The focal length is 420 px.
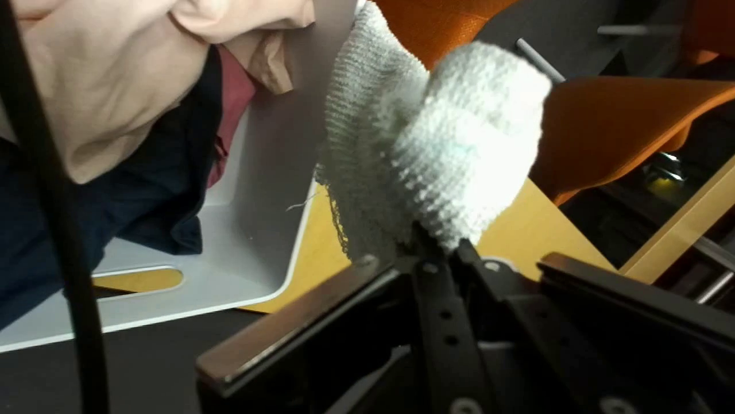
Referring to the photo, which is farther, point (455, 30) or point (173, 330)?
point (455, 30)

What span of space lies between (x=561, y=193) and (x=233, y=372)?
1.08 metres

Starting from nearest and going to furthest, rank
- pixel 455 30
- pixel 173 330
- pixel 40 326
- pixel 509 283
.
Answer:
pixel 509 283 < pixel 40 326 < pixel 173 330 < pixel 455 30

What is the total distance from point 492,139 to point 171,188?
1.119 feet

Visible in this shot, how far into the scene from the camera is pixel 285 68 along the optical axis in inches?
14.96

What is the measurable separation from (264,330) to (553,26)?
6.549 ft

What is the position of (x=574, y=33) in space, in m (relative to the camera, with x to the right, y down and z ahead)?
(0.895, -0.761, 1.834)

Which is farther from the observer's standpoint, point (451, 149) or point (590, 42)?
point (590, 42)

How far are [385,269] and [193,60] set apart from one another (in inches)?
10.80

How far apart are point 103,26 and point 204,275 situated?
0.24m

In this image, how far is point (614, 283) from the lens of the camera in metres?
0.11

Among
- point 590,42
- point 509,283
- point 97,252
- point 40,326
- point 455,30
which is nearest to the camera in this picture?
point 509,283

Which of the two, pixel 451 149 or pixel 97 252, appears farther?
pixel 97 252

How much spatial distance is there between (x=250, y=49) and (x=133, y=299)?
24.3 cm

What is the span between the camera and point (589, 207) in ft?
6.82

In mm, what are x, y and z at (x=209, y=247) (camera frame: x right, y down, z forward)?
(-169, 41, 450)

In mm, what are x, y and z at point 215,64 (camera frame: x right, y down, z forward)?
(-127, -119, 348)

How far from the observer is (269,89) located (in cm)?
38.9

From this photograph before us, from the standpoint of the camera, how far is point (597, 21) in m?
1.86

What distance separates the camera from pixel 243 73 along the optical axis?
377mm

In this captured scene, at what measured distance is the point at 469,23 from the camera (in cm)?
68.4

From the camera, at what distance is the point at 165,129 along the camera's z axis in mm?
360

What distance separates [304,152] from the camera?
37.2 centimetres
